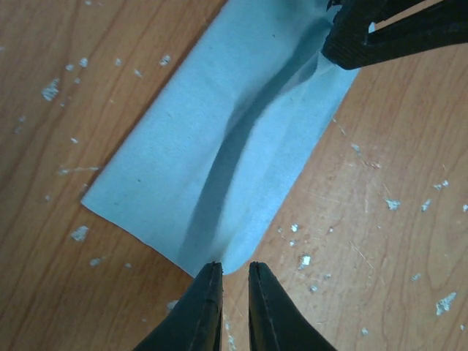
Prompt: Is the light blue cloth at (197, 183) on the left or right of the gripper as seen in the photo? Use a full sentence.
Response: In the photo, the light blue cloth is found to the left of the gripper.

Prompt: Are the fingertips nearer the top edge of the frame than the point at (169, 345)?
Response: Yes.

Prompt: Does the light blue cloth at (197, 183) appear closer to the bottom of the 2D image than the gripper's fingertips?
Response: No.

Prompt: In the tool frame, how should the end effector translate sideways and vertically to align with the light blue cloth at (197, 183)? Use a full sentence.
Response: To line the gripper up with the light blue cloth at (197, 183) in its own frame, it should move 15 mm to the left and 20 mm up.

